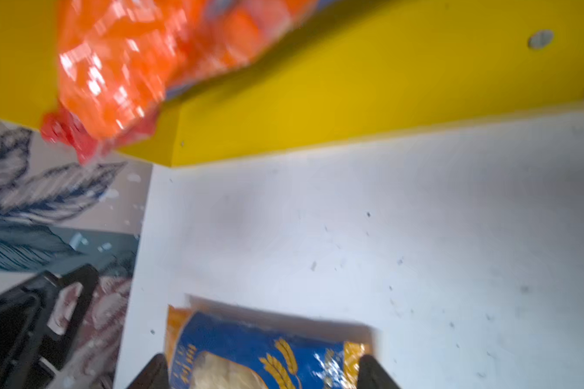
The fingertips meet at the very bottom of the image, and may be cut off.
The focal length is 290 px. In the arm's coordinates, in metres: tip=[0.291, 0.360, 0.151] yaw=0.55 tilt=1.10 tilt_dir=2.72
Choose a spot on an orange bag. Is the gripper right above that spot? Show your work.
Orange bag: at (171, 15)
Where the gripper would land: (429, 347)
Offset right in the picture: about -0.024 m
Offset up in the picture: about 0.139 m
Picture right, in the arm's axes = (cos(yaw), sin(yaw)) = (cos(0.55), sin(0.55)) = (0.853, 0.523)
Picture up, in the arm's axes = (-sin(yaw), cos(yaw)) = (-0.523, 0.853)
Move = offset right * picture right + offset up * picture up = -0.024 * (0.853, 0.523) + 0.139 * (-0.523, 0.853) = (-0.093, 0.106) m
Target = tip + move = (0.291, 0.360) + (-0.093, 0.106) = (0.198, 0.466) m
Distance to move = sqrt((-0.093)^2 + 0.106^2) = 0.141 m
Lined up (within 0.02 m)? 0.141 >= 0.02, so no
